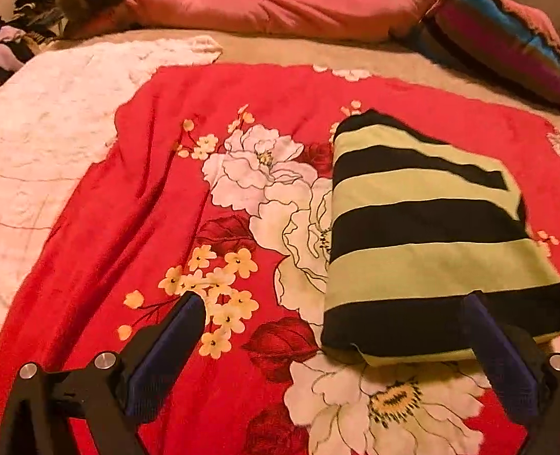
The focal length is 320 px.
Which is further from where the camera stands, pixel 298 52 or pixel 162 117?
pixel 298 52

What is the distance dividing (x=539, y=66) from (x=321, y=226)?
778 mm

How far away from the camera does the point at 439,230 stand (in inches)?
8.55

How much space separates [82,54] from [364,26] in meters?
0.766

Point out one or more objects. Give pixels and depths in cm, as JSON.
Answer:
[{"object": "red floral blanket", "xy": [188, 211], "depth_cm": 30.9}, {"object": "folded striped garment", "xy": [429, 236], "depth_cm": 21.6}]

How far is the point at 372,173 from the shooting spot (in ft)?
0.894

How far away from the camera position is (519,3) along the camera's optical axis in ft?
3.404

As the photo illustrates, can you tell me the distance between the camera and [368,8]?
64.7 cm

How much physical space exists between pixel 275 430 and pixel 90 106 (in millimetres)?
545

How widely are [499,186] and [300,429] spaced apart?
28.7cm

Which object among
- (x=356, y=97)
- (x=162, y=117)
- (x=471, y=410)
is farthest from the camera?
(x=356, y=97)

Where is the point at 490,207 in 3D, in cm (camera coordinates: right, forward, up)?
(17.5, 22.1, 1.5)

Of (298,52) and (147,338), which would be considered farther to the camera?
(298,52)

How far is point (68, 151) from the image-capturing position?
37.3cm

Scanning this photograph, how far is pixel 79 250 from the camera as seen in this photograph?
0.261m

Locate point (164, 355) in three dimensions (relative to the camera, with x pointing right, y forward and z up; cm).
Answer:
(-3.6, 8.5, -3.8)

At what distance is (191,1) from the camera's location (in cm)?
69.4

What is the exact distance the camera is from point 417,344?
0.618 feet
